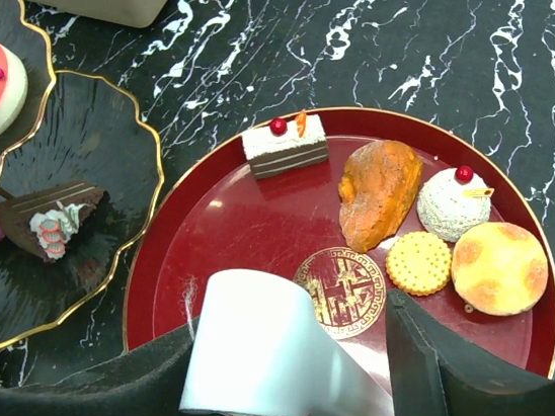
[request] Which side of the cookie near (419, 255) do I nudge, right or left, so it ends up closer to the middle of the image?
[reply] right
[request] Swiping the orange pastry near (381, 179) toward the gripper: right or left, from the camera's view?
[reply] left
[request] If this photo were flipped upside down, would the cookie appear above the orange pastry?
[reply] yes
